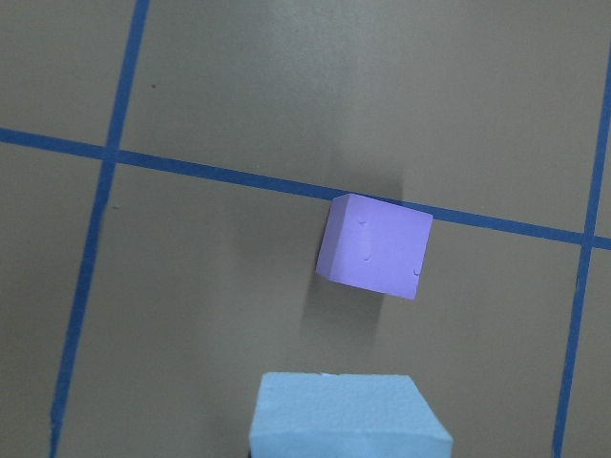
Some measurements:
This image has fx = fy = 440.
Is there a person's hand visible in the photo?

No

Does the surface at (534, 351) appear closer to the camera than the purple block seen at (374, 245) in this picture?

Nope.

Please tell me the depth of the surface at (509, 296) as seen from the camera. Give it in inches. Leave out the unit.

14.8

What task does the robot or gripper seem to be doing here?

It seems to be picking up or placing blocks on a surface marked with lines.

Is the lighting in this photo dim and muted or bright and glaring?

Dim and muted

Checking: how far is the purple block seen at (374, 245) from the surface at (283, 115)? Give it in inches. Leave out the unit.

5.2

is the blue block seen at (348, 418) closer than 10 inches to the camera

Yep.

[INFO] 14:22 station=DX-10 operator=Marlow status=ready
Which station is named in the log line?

DX-10

